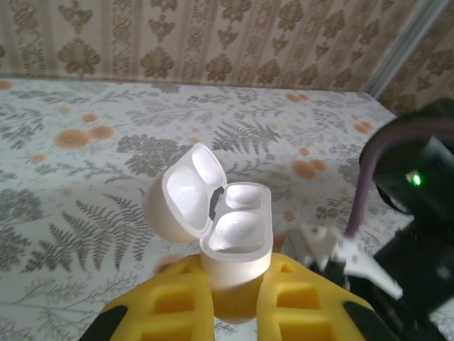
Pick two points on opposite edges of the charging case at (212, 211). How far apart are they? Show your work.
Physical size ~ 4.0 cm
Edges: (168, 168), (268, 265)
Apparent size = sqrt((268 - 168)**2 + (265 - 168)**2) = 139 px
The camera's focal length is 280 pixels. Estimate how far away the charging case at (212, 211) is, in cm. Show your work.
Depth = focal length * physical size / apparent size = 280 * 4.0 / 139 = 8.1 cm
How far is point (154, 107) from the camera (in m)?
0.492
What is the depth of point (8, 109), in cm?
38.9
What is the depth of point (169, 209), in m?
0.074
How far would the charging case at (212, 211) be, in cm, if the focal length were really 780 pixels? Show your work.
Depth = focal length * physical size / apparent size = 780 * 4.0 / 139 = 22.4 cm
